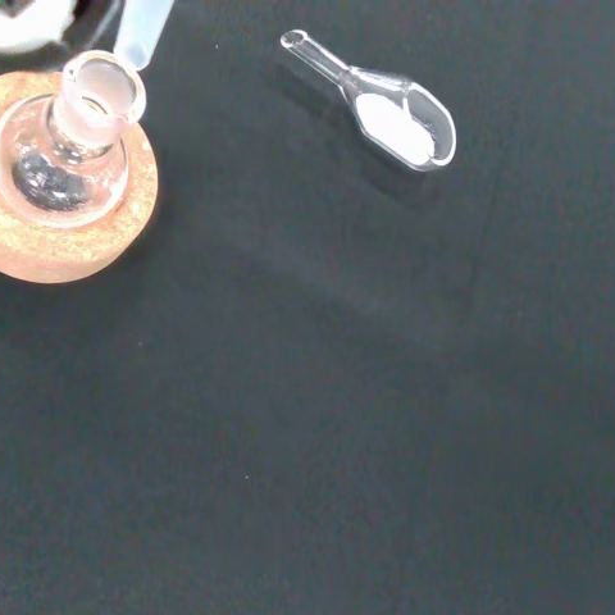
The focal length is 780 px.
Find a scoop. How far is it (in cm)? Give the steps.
Position in the image: (399, 114)
Edge pixels: (287, 33), (452, 155)
Apparent size = sqrt((452 - 287)^2 + (155 - 33)^2) = 205 px
Actual size: about 10.8 cm
Distance from the camera = focal length * actual size / apparent size = 780 * 10.8 / 205 = 41.1 cm
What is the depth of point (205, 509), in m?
0.33
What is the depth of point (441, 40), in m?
0.45
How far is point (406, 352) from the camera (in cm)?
39.4
